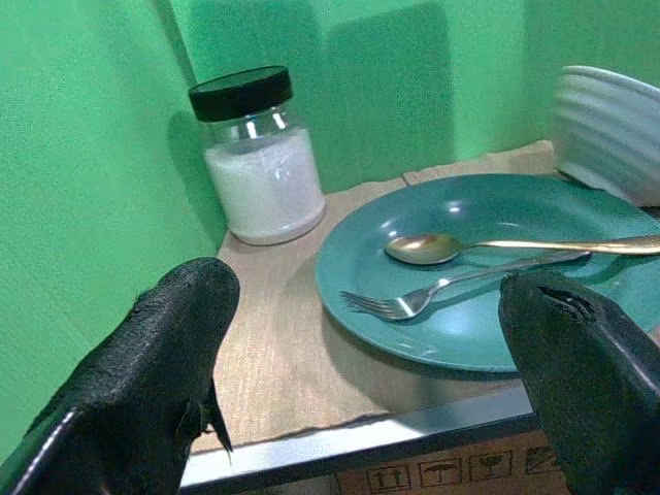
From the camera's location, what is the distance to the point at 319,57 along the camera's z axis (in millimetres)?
457

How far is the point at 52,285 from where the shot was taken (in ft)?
0.830

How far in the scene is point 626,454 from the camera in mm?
61

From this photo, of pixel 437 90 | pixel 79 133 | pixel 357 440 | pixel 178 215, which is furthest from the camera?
pixel 437 90

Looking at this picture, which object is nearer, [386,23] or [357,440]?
[357,440]

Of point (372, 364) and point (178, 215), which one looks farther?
point (178, 215)

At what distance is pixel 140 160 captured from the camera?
0.358 metres

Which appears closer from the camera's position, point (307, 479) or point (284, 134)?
point (307, 479)

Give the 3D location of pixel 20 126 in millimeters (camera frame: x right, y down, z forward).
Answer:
(-189, -74, 254)

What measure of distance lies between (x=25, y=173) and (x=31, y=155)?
0.014 metres

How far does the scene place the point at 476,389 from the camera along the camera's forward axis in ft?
0.824

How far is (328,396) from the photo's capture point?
26.9 centimetres

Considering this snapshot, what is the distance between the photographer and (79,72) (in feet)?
1.017

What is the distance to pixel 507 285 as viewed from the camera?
0.098 m

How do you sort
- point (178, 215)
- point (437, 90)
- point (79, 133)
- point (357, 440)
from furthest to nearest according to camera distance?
point (437, 90), point (178, 215), point (79, 133), point (357, 440)

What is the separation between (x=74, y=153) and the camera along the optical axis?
11.43 inches

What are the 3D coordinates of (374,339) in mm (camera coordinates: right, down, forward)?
(26, 56, 256)

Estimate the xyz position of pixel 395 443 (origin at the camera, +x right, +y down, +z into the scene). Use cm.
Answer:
(3.6, 11.3, 24.1)

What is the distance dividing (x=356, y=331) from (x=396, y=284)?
79mm

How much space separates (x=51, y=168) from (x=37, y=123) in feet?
0.096

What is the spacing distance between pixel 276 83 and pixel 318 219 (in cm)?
14.7

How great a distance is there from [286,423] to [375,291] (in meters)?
0.116
